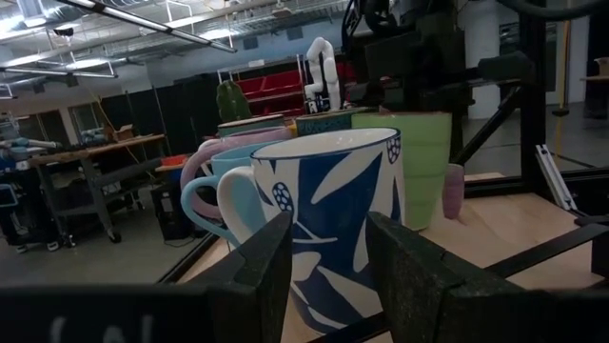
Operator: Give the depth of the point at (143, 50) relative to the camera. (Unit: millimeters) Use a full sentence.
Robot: The distance from the camera to the point at (143, 50) is 4777 mm.
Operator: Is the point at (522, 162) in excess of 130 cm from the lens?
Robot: No.
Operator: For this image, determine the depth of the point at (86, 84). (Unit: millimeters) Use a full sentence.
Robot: In this image, the depth of the point at (86, 84) is roughly 4657 mm.
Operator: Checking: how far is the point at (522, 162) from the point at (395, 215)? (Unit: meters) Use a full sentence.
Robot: distance from the point at (522, 162) to the point at (395, 215) is roughly 0.703 m
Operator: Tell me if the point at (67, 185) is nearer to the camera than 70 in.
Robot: No.
